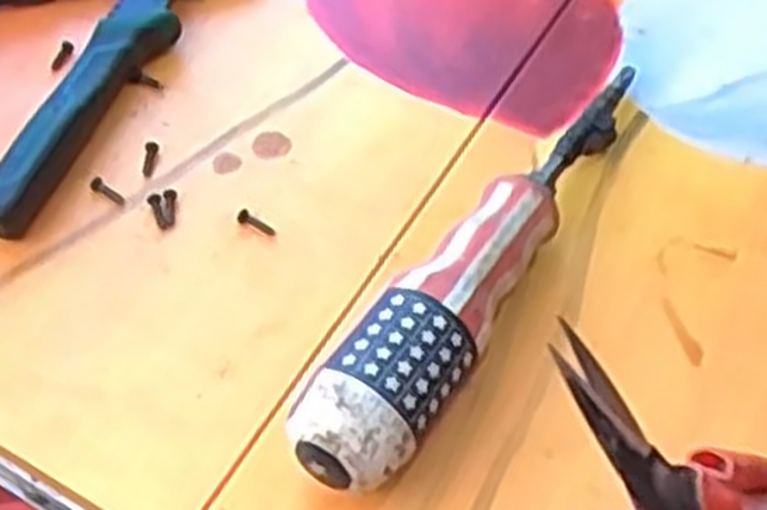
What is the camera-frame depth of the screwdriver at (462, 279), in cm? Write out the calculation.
Edges: (627, 66), (335, 491)
Physical size across the view ≈ 15.0 cm
Size in pixels = √((627 - 335)² + (491 - 66)²) = 516 px
Focal length ≈ 1080 px
Distance from the camera = focal length × physical size / size in pixels = 1080 × 15.0 / 516 = 31.4 cm
